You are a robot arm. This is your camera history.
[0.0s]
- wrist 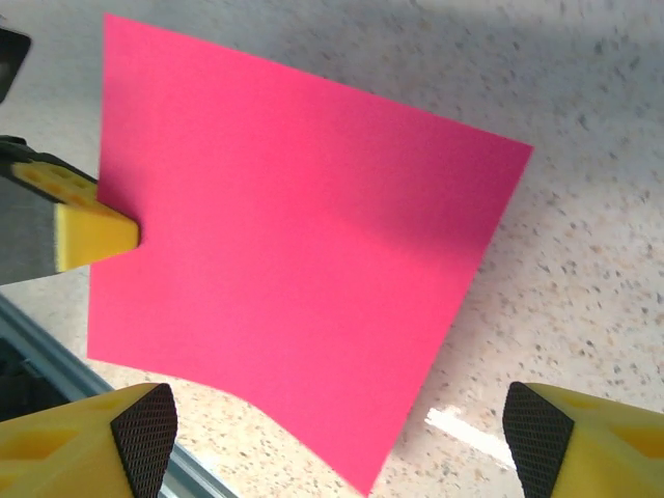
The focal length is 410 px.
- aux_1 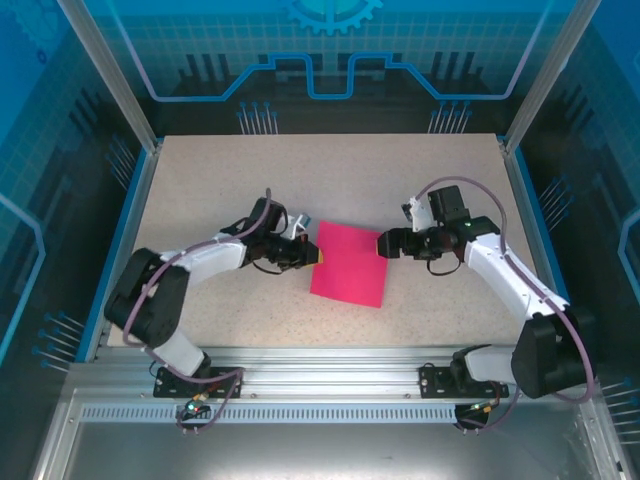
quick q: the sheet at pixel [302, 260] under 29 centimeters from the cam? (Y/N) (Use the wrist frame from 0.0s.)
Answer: Y
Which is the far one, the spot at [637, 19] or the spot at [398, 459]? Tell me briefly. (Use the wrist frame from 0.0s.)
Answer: My answer is the spot at [398, 459].
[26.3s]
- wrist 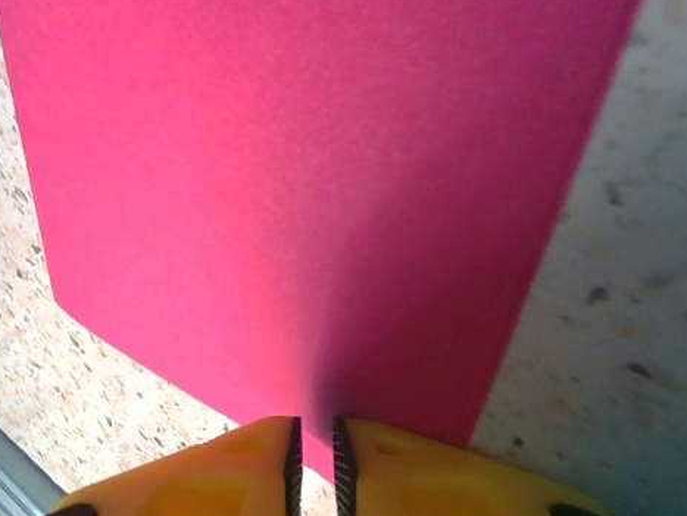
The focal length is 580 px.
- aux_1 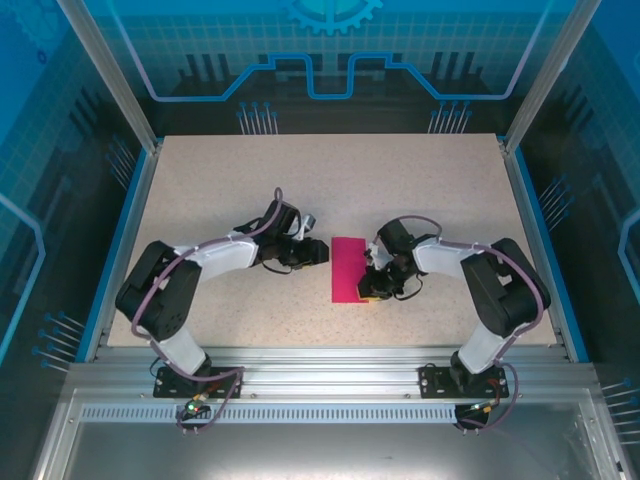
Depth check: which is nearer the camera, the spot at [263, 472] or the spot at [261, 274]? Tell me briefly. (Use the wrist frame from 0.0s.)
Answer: Pretty sure it's the spot at [261, 274].
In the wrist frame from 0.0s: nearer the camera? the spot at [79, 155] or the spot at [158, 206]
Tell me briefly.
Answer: The nearer one is the spot at [158, 206].
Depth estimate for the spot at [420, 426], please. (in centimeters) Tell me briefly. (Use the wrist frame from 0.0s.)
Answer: Looks like 22.3 centimeters.
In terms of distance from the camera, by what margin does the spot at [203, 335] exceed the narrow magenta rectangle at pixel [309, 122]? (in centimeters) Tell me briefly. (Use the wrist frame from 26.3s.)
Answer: About 3.5 centimeters further away.
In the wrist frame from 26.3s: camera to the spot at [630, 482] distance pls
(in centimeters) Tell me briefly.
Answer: About 6.9 centimeters from the camera.
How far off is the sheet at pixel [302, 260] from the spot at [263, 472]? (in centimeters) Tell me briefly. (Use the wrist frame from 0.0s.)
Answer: Best guess: 17.8 centimeters.
